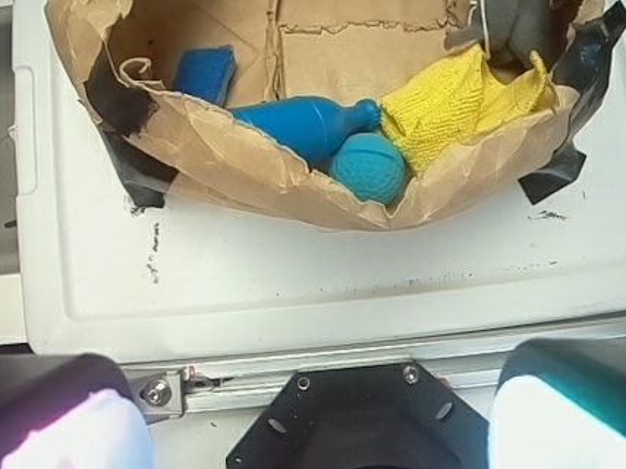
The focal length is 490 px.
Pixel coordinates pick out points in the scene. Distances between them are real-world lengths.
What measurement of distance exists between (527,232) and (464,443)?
123 millimetres

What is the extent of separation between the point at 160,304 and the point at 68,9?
165 millimetres

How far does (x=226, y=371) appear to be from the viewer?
28.1cm

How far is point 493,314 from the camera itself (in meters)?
0.281

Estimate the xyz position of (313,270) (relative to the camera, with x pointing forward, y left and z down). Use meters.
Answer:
(0.283, 0.000, 0.021)

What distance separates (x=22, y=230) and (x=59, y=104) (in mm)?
81

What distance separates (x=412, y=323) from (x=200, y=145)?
17.0 centimetres

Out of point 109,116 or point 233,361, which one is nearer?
point 109,116

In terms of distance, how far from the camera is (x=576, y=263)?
0.926 feet

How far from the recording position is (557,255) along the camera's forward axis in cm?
28.2

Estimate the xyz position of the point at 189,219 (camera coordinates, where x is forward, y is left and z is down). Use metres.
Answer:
(0.285, 0.073, -0.009)

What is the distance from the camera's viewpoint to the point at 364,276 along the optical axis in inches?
11.12

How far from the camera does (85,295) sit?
0.284 metres

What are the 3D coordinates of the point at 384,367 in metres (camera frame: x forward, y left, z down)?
(0.274, -0.040, 0.074)

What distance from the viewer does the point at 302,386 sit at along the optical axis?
10.73 inches

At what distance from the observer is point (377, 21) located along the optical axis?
0.941 ft

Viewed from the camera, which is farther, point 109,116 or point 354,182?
point 354,182

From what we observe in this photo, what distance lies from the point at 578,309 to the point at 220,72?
246 millimetres

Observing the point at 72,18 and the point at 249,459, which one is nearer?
the point at 72,18

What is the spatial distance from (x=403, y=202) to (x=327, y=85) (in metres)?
0.146

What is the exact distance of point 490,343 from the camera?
0.921 feet
